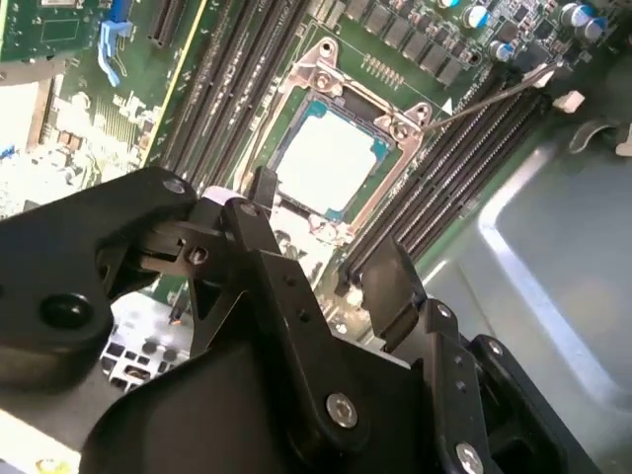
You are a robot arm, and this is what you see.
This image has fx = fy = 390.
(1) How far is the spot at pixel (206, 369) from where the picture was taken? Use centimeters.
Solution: 7 cm.
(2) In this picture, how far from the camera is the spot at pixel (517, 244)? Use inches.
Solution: 8 in.
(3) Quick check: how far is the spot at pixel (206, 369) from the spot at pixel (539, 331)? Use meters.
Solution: 0.14 m.
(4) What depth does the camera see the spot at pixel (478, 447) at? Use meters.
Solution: 0.07 m.
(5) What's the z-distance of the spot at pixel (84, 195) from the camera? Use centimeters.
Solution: 8 cm.
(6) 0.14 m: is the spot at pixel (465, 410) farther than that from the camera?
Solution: No.
